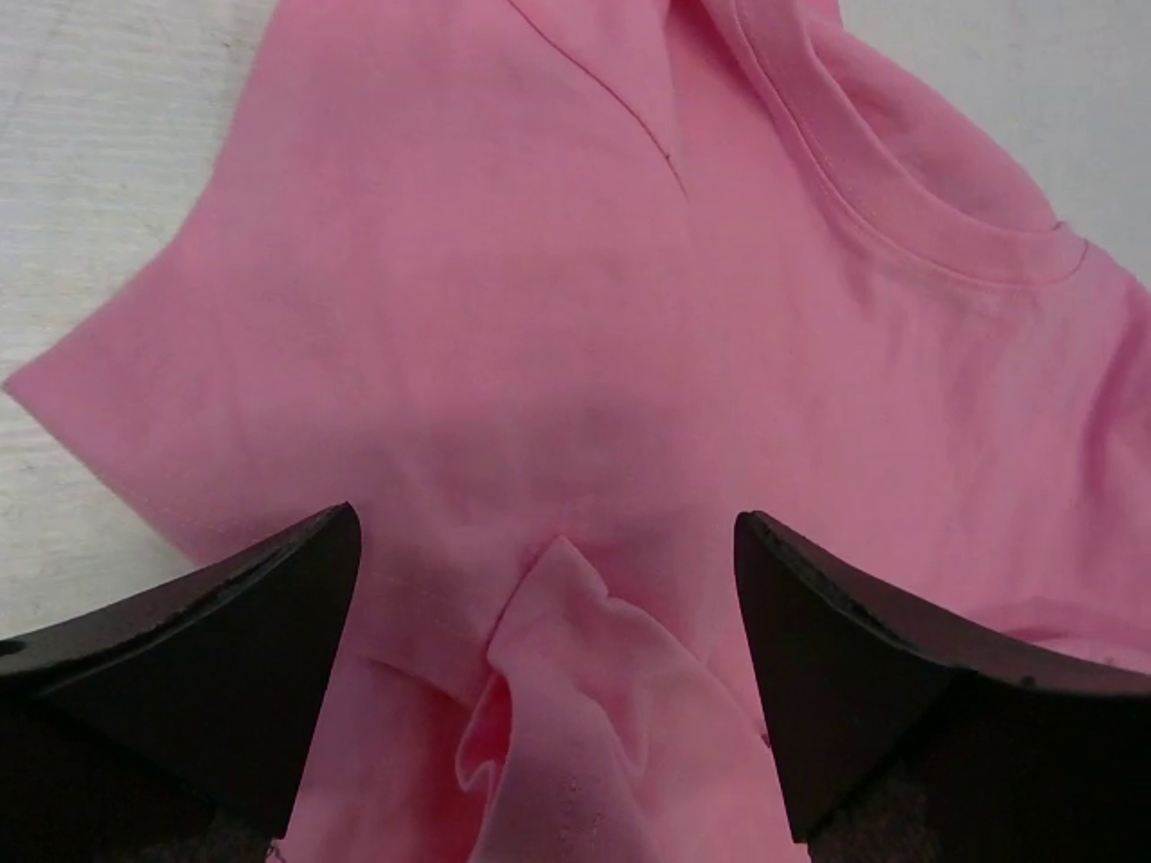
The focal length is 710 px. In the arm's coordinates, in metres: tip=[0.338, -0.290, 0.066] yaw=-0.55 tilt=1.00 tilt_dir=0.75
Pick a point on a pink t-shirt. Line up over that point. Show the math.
Pink t-shirt: pixel (553, 283)
Where the gripper would land: (490, 512)
Gap right in the picture: about 0.017 m
Gap up in the picture: about 0.064 m
Picture right, in the arm's axes = (cos(yaw), sin(yaw)) = (cos(-0.55), sin(-0.55)) = (0.853, -0.523)
Picture up, in the arm's axes = (-sin(yaw), cos(yaw)) = (0.523, 0.853)
Move = gap right * picture right + gap up * picture up = 0.017 * (0.853, -0.523) + 0.064 * (0.523, 0.853) = (0.048, 0.046) m
New position = tip + move = (0.338, -0.290) + (0.048, 0.046) = (0.386, -0.244) m
Distance to move = sqrt(0.048^2 + 0.046^2) = 0.066 m
Lined up before the move (within 0.02 m)? 0.066 >= 0.02, so no
